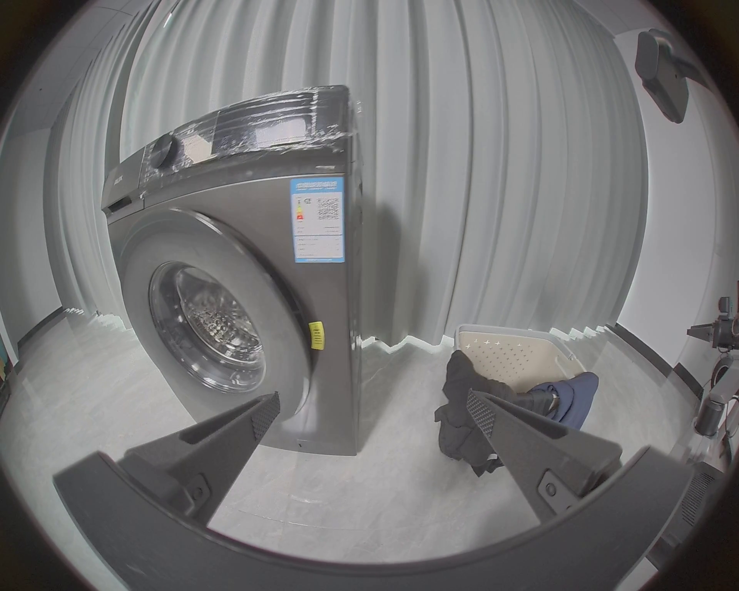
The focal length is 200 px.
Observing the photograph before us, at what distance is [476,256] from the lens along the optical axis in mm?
840

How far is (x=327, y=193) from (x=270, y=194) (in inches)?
2.97

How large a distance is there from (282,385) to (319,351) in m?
0.092

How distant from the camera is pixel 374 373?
858 millimetres

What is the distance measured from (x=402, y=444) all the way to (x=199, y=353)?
65.3cm

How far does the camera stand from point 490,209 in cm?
73.5

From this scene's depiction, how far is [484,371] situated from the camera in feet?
2.068

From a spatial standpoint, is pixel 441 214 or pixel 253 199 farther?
pixel 441 214

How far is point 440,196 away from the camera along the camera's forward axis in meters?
0.752

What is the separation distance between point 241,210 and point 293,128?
127 millimetres

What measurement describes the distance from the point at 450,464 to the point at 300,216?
74.9 cm

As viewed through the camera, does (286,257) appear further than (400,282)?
No

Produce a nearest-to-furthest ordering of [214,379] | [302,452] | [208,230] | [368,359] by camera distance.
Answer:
[208,230] < [214,379] < [302,452] < [368,359]

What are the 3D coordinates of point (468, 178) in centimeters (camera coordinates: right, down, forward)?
(39.2, -45.7, 67.2)

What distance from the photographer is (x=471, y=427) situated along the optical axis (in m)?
0.369

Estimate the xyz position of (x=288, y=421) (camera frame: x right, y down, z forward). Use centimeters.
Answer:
(-20.0, 31.7, 42.6)

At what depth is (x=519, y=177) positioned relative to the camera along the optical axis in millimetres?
694

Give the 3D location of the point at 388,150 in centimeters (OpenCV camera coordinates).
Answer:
(7.9, -56.2, 67.4)

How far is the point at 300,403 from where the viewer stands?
31.9 centimetres

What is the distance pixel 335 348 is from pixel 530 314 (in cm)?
115.2

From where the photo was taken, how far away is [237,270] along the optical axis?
0.233 metres

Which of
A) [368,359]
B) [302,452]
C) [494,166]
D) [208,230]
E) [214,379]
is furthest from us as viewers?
[368,359]
